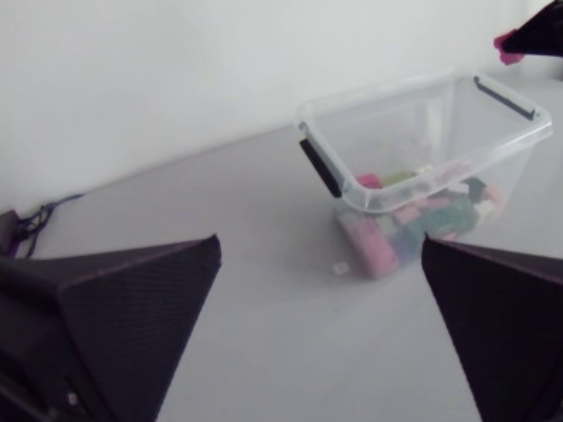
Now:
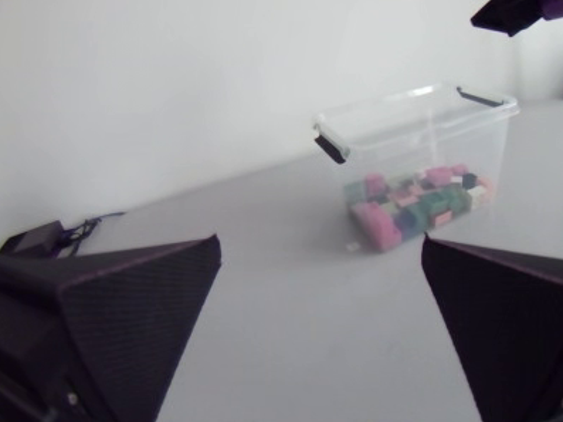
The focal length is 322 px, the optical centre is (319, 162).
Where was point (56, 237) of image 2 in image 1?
[12, 230]
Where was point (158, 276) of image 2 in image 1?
on the gripper
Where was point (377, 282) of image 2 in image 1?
[371, 317]
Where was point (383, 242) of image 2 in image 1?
[378, 269]
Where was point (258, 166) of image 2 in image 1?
[228, 140]
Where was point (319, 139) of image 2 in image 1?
[305, 145]
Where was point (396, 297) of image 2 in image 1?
[392, 339]
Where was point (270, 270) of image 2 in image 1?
[247, 293]
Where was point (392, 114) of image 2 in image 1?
[395, 104]
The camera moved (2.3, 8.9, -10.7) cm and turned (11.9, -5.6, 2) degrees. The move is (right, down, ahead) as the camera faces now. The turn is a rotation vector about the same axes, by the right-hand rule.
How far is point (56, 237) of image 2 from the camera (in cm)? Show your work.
Match in image 1: (12, 230)
Lens distortion: too large to triangulate
Depth by eye ≈ 59.1 cm
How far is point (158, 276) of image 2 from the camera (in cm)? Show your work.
Match in image 1: it moves with the camera, so can't triangulate
Depth by eye ≈ 7.3 cm
